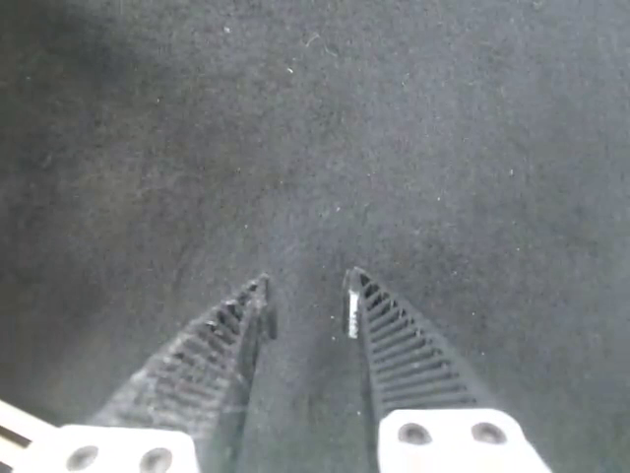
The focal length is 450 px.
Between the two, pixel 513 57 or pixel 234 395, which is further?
pixel 513 57

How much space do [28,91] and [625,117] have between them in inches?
8.33

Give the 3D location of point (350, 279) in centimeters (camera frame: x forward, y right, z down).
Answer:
(12.8, 1.2, 1.4)

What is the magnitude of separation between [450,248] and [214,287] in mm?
82

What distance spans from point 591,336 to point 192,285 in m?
0.141

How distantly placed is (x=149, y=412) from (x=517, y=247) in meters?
0.130

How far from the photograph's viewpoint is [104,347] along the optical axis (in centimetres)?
14.6

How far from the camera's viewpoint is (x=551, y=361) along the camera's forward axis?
0.158m

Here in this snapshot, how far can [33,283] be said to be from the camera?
0.147 meters

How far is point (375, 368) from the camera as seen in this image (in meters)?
0.096

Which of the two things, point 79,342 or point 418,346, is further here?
point 79,342

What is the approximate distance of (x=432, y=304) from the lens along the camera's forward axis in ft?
0.511

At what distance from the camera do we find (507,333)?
15.7cm

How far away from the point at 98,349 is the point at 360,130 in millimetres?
114

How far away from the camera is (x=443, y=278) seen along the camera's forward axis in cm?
15.6

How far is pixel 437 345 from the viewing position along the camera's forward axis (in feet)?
0.331

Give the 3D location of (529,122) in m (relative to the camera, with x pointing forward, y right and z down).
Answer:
(0.160, 0.078, -0.038)

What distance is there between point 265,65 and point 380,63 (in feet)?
0.134

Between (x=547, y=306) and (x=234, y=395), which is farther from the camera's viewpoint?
(x=547, y=306)

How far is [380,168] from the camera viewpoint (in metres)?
0.156

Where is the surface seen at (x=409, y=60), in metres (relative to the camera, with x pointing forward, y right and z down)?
(0.160, 0.036, -0.060)
